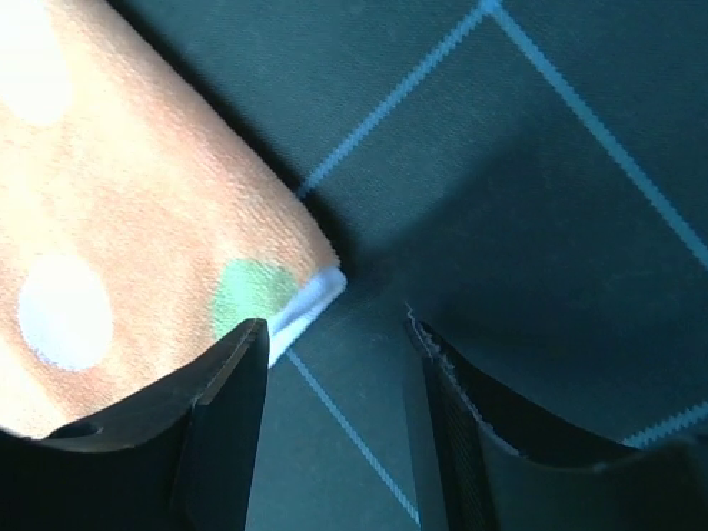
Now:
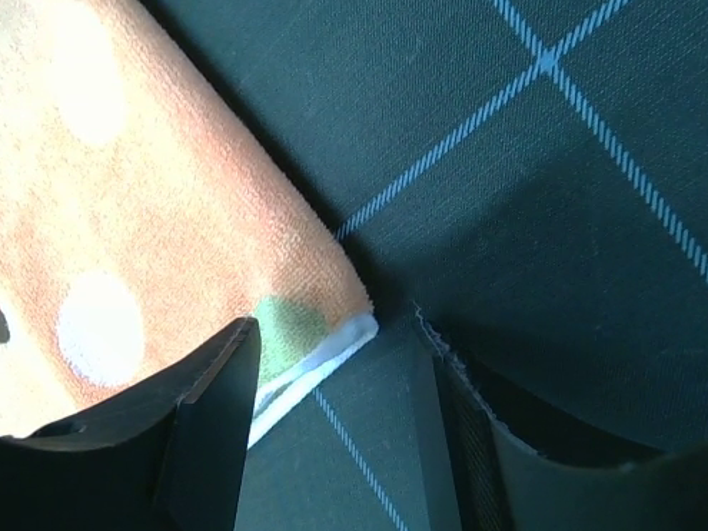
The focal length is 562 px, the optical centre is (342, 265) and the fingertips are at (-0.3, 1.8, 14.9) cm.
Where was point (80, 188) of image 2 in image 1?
[30, 170]
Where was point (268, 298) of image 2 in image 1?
[234, 262]
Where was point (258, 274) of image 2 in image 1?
[222, 238]
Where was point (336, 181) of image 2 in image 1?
[292, 138]
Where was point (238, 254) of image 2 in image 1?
[200, 221]
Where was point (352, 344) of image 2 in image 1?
[321, 300]
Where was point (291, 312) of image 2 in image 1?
[258, 273]
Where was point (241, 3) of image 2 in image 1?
out of view
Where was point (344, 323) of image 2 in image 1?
[312, 279]
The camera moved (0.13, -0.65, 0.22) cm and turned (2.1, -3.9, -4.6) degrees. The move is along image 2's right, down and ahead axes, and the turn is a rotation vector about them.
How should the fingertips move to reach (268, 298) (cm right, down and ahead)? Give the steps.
Match in image 1: (234, 262)
Lens distortion: small
Without the rotation = (234, 262) rotated by (-2.1, 3.9, 4.6) degrees = (273, 275)
Disparity in y = 275 − 298 = -23 px
Pixels from centre = 275 − 265 = 10 px
Depth = (focal length × move down − pixels from centre × move ahead) / disparity = (562 × (-0.65) − 10 × 0.22) / (-23) = (-365.3 − 2.2) / (-23) = -367.5 / (-23) = 16.0 cm
Right of the camera = (x − centre x) × depth / focal length = (268 − 342) × 16.0 / 562 = -2.1 cm
Down from the camera = (y − centre y) × depth / focal length = (298 − 265) × 16.0 / 562 = 0.9 cm
Offset = (right, down, depth) − fingertips = (-2.1, 0.9, 16.0) − (-0.3, 1.8, 14.9) = (-1.8, -0.9, 1.1) cm
Would the fingertips close on that exact spot? maybe
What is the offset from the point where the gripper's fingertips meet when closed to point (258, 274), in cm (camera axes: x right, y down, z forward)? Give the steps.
Match in image 1: (222, 238)
Lens distortion: small
Without the rotation = (222, 238) rotated by (-2.1, 3.9, 4.6) degrees = (263, 251)
Disparity in y = 251 − 274 = -23 px
Pixels from centre = 251 − 265 = -14 px
Depth = (focal length × move down − pixels from centre × move ahead) / disparity = (562 × (-0.65) − (-14) × 0.22) / (-23) = (-365.3 − (-3.08)) / (-23) = -362.22 / (-23) = 15.7 cm
Right of the camera = (x − centre x) × depth / focal length = (258 − 342) × 15.7 / 562 = -2.3 cm
Down from the camera = (y − centre y) × depth / focal length = (274 − 265) × 15.7 / 562 = 0.3 cm
Offset = (right, down, depth) − fingertips = (-2.3, 0.3, 15.7) − (-0.3, 1.8, 14.9) = (-2.0, -1.5, 0.8) cm
Would the fingertips close on that exact spot? no
